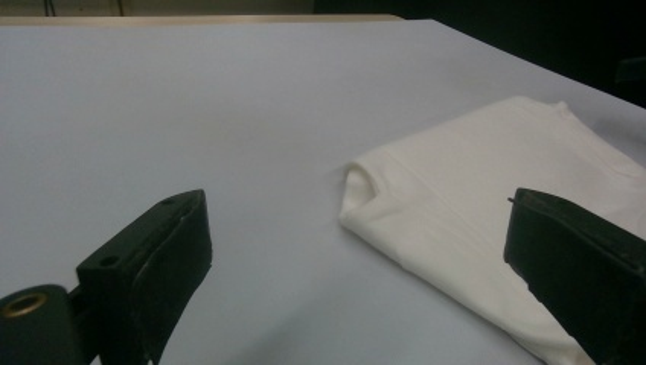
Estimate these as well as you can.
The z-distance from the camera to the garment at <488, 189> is 25.3 cm.
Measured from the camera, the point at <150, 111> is 24.7 cm away.
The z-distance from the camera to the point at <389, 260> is 18.5 cm.
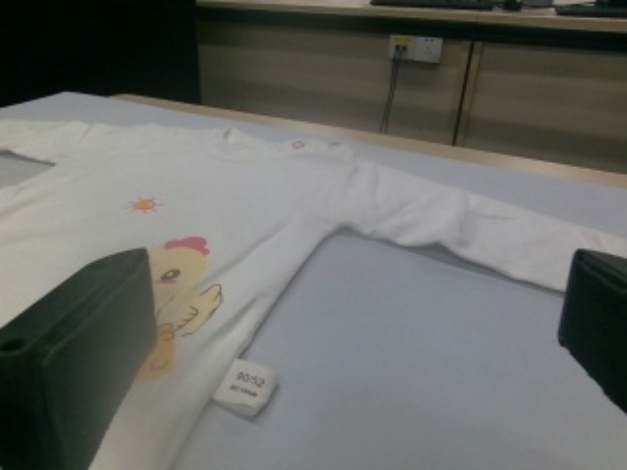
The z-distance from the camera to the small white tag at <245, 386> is 18.4 cm.
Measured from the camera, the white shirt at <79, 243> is 28.0 cm away.
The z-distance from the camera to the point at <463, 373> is 19.6 cm.
